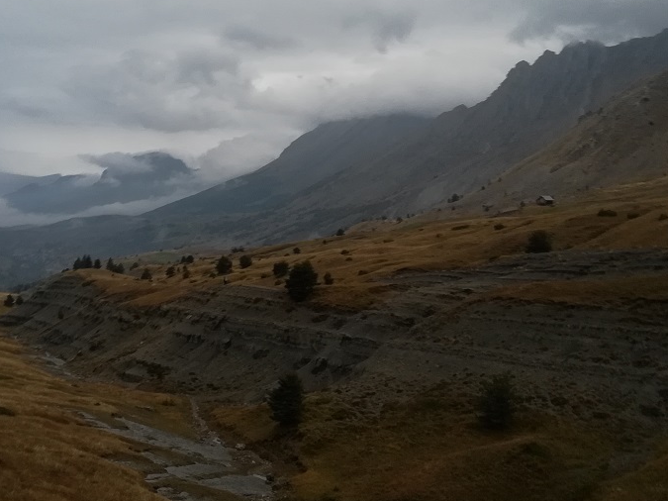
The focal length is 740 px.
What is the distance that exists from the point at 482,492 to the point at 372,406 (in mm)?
20588

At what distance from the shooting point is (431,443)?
62538 mm

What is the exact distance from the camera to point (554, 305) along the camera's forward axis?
74088 millimetres

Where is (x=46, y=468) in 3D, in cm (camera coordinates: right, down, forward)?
(-1904, 1430, 4874)

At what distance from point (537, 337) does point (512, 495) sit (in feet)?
73.8

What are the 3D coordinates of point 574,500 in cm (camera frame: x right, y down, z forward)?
(1489, 1548, 4969)

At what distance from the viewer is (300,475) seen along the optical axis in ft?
207

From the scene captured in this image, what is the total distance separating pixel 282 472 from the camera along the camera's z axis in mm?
65243

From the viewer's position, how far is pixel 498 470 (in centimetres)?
5434

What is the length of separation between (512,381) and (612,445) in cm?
1173

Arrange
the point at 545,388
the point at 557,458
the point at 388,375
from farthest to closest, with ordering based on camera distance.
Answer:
1. the point at 388,375
2. the point at 545,388
3. the point at 557,458

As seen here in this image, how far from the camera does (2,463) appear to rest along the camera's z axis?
47016 millimetres

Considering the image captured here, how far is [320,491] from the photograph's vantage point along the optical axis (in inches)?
2294

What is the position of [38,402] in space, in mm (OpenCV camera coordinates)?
(-32119, 16374, 79309)

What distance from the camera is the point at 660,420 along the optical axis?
57.2m

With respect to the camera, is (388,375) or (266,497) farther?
(388,375)

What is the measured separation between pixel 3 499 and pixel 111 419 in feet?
131

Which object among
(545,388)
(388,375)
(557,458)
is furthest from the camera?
(388,375)

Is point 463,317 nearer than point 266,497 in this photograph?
No

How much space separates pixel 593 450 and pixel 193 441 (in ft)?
129

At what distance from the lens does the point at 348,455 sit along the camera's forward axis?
64.7 meters

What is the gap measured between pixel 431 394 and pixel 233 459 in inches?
762

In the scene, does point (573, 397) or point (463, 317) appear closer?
point (573, 397)
